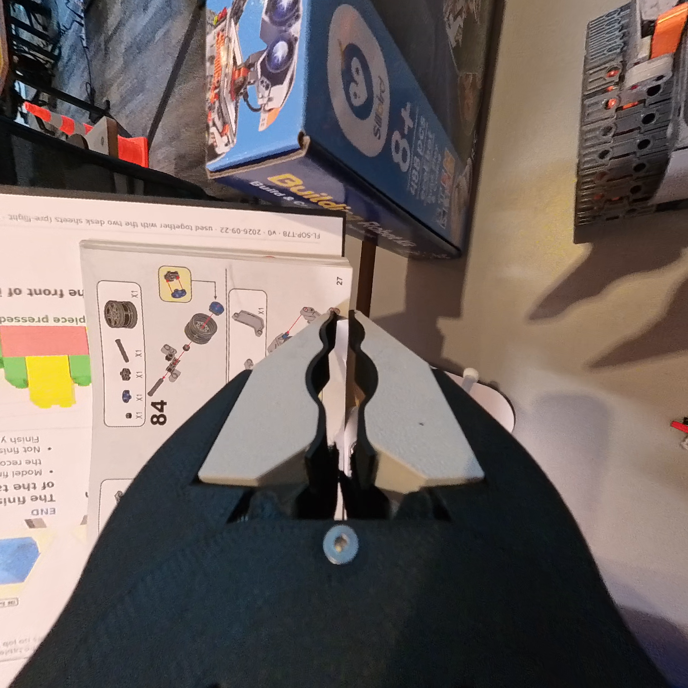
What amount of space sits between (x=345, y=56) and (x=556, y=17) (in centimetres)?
24.9

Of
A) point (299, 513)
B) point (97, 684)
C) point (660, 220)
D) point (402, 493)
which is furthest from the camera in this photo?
point (660, 220)

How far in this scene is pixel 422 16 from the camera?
14.0cm

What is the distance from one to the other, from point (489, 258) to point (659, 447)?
0.611 feet

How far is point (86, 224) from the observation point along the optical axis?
13.0 cm

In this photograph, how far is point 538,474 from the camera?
0.064 m

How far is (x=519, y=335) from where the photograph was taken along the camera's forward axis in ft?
0.829

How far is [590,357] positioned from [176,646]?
11.26 inches

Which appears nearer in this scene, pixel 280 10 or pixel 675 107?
pixel 280 10

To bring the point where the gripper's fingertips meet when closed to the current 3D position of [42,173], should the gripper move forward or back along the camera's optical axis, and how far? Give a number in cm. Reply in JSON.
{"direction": "forward", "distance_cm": 62.4}

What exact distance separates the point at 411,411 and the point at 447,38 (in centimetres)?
21.8

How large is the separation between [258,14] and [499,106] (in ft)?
0.789

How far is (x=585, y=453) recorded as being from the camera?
23.2 cm

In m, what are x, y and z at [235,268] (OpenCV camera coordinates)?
(-0.052, -0.036, 0.139)

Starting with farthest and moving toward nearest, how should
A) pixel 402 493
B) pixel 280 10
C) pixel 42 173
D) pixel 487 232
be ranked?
pixel 42 173 > pixel 487 232 > pixel 280 10 > pixel 402 493

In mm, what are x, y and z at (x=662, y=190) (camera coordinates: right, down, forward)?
(162, -78, 147)

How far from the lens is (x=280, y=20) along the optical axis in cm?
9.3

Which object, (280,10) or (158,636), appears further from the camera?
(280,10)

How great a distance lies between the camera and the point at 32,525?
0.147 m

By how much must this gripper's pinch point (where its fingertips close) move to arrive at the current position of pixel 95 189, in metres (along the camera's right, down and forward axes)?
(-0.788, -0.476, 0.764)

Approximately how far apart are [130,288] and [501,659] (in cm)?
16.9

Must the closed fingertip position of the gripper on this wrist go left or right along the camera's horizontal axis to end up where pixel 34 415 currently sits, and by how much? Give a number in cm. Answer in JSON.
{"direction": "left", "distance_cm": 15.0}

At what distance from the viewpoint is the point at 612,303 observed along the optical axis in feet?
0.706

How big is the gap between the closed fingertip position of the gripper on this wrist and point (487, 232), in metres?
0.191

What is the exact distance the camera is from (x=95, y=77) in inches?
121.67

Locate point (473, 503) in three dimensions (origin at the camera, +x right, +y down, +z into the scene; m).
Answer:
(0.026, 0.032, 0.059)

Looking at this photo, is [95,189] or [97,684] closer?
[97,684]
